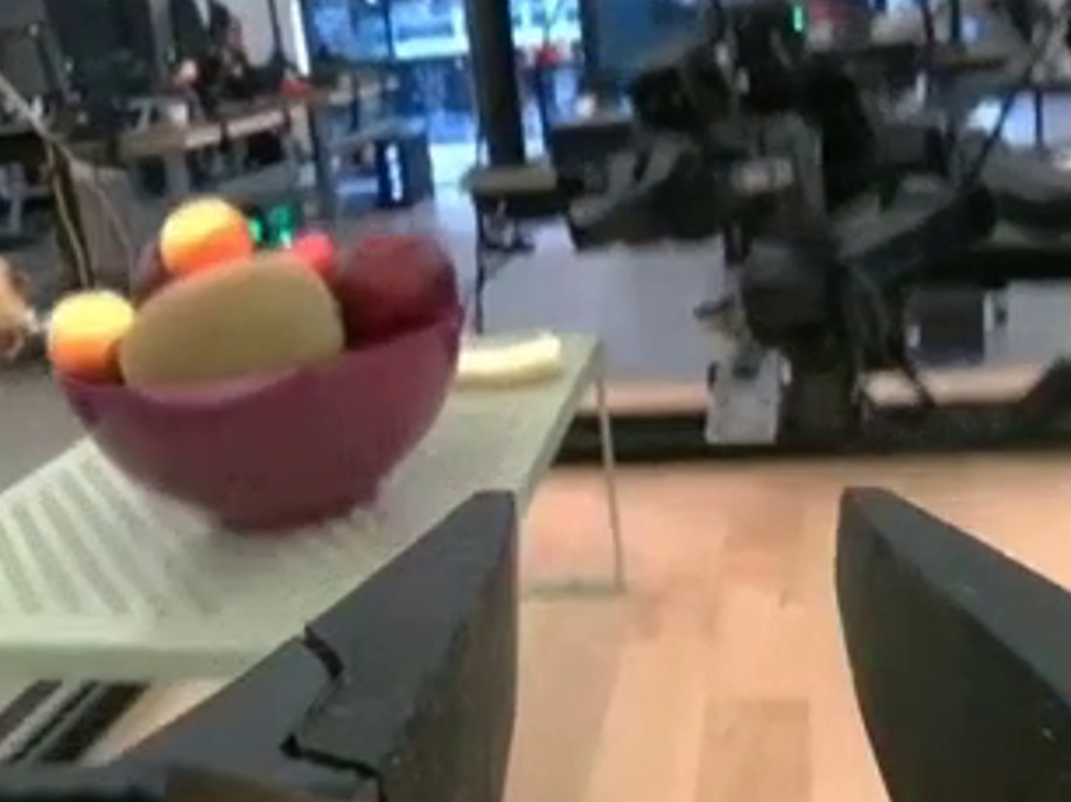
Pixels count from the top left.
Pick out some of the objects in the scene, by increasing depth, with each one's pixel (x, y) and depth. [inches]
1. purple bowl: [309, 446], 14.5 in
2. orange fruit: [85, 330], 14.6 in
3. red apple: [386, 285], 15.4 in
4. orange fruit: [201, 232], 16.0 in

